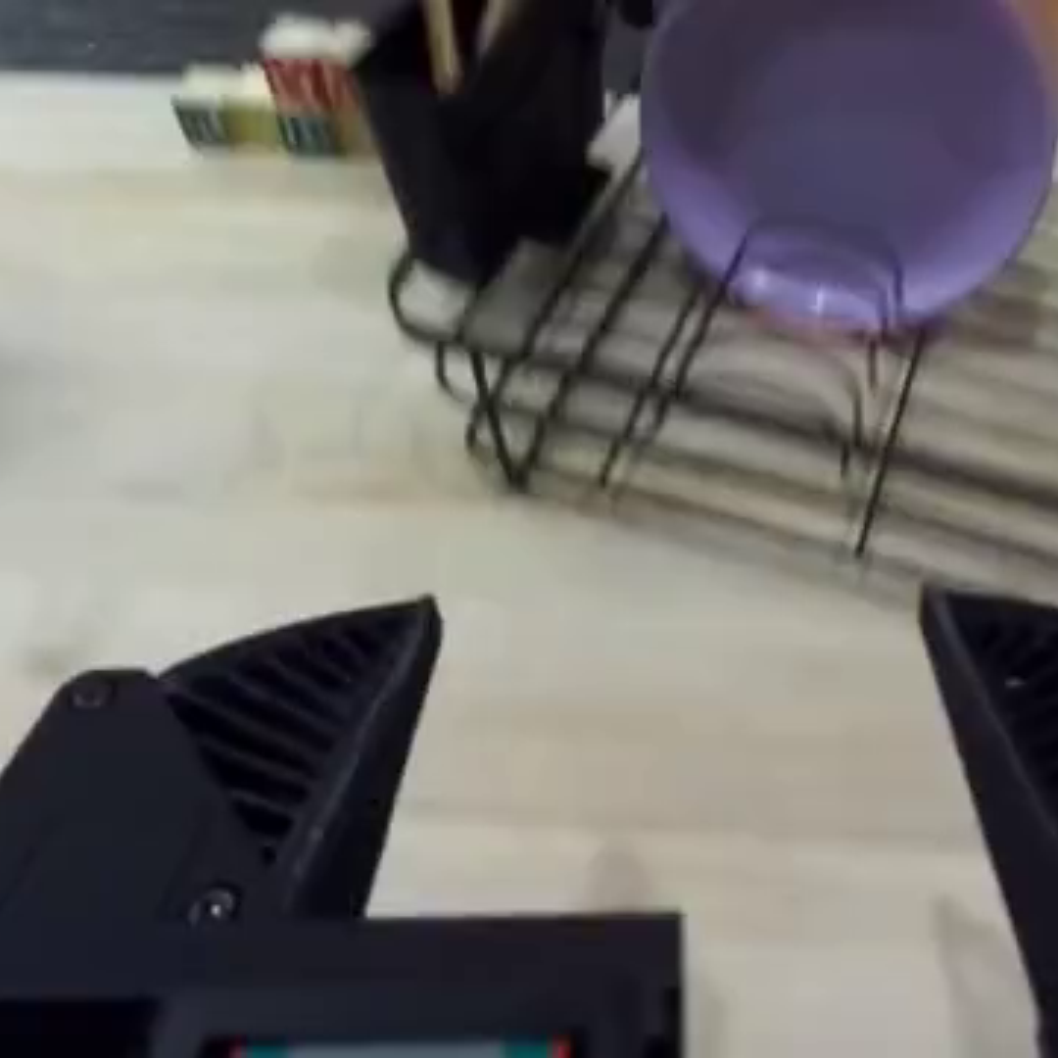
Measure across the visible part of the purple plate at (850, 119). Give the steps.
Physical size ≈ 17.5 cm
Edge pixels: (648, 166), (1053, 166)
Apparent size = 1053 - 648 = 405 px
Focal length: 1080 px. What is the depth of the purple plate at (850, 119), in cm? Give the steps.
Depth = focal length * physical size / apparent size = 1080 * 17.5 / 405 = 46.7 cm
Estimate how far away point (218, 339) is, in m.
0.52
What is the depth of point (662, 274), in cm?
55.0
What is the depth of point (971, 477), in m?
0.46
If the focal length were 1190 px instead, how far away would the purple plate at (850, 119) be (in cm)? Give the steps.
Depth = focal length * physical size / apparent size = 1190 * 17.5 / 405 = 51.4 cm
